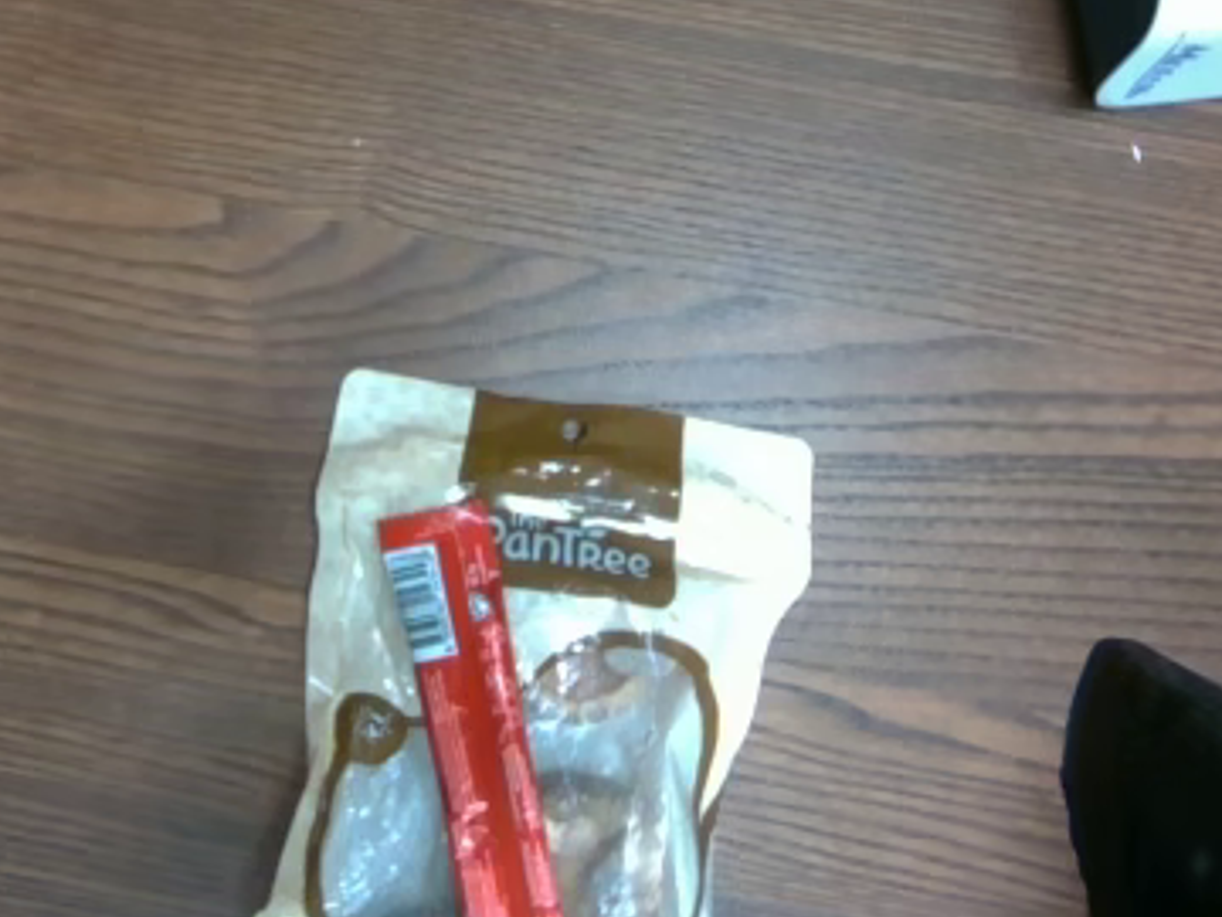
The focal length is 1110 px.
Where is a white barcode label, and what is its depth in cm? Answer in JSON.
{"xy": [412, 565], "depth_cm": 32.7}
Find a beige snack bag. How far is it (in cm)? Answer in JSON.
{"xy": [653, 507], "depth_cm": 34.6}
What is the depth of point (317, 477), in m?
0.362
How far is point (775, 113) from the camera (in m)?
0.387
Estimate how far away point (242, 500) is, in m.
0.360
